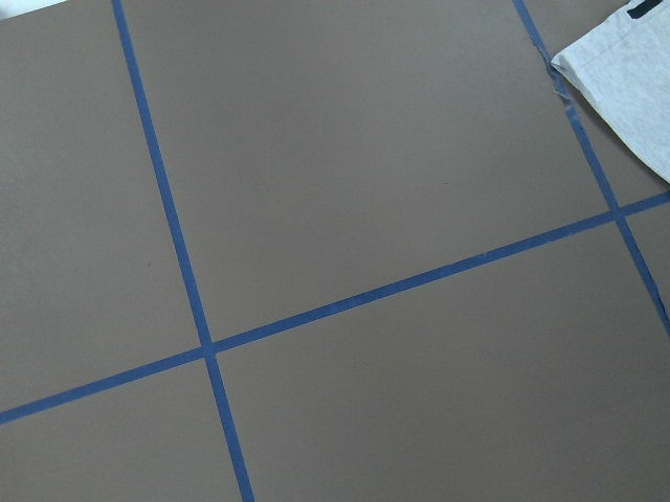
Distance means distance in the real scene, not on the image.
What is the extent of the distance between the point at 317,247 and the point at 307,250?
0.034 feet

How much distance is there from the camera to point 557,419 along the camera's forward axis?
1.399 feet

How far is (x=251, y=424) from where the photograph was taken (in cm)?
43.1

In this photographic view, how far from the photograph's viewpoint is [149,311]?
45.1 centimetres

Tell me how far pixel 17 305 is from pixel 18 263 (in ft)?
0.135

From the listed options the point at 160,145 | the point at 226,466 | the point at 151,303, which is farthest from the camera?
the point at 160,145

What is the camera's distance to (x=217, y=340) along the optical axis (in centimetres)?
44.5

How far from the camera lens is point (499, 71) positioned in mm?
492

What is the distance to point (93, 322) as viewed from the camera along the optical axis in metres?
0.450

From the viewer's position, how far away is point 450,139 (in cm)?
47.8

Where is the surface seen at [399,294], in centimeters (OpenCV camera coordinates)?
(5.9, 3.8, 45.0)

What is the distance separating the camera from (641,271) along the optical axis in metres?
0.452

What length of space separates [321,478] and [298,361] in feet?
0.332

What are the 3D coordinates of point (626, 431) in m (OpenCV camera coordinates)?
(0.254, 0.155, 0.423)

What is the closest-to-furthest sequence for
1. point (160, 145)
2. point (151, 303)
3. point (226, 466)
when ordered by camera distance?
point (226, 466), point (151, 303), point (160, 145)

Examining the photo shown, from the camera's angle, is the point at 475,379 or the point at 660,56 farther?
the point at 660,56

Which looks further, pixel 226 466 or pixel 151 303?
pixel 151 303

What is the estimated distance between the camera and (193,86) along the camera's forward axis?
1.620 feet

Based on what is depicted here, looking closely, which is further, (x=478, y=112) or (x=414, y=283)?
(x=478, y=112)

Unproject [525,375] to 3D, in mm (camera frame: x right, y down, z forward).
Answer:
(169, 109, 434)

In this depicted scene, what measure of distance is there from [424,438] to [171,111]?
39.5 centimetres

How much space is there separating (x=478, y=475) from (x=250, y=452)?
198 mm

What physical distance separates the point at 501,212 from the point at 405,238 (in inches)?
3.75
